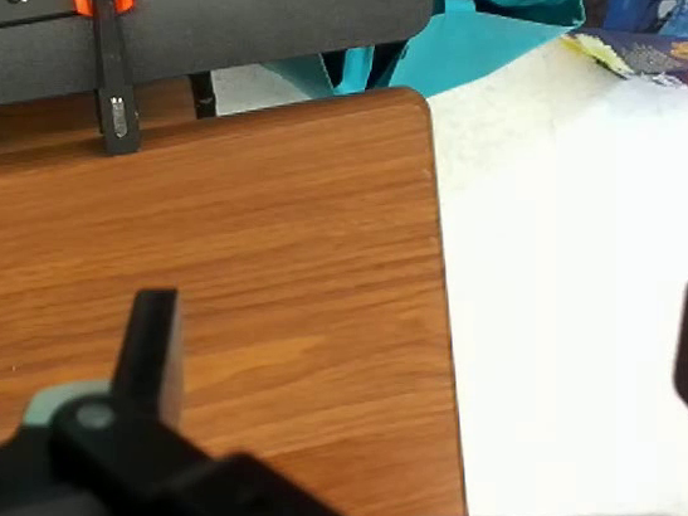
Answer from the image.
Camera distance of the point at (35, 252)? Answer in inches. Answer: ~18.0 in
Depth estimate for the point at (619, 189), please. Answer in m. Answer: ~1.368 m
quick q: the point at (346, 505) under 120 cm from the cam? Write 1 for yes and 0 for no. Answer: 1
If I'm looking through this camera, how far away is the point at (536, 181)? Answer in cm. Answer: ~133.4 cm
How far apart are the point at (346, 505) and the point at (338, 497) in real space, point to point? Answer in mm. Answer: ~7 mm
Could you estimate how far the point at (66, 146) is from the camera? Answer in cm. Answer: ~45.9 cm
